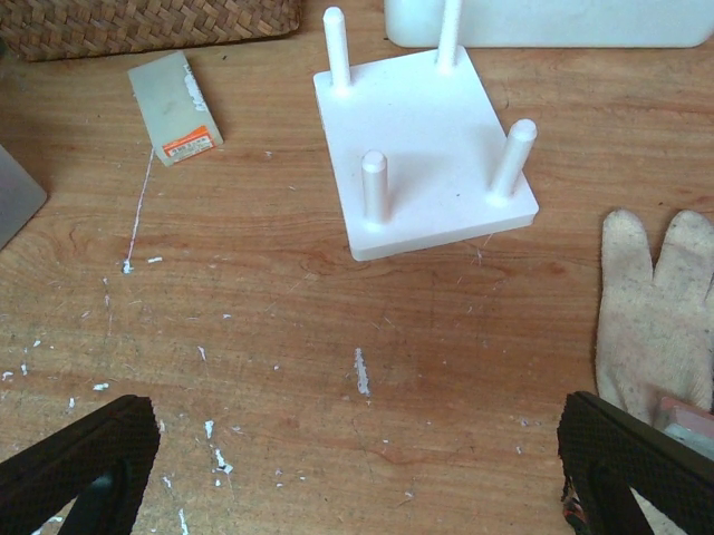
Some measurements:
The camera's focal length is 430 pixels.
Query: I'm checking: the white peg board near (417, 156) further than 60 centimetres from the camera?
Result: no
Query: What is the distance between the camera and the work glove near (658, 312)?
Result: 24.4 centimetres
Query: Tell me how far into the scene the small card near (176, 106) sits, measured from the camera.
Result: 32.5 centimetres
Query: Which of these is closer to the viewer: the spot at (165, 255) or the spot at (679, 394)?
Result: the spot at (679, 394)
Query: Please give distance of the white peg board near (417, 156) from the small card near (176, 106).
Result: 18.6 centimetres
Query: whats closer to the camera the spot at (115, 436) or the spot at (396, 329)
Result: the spot at (115, 436)
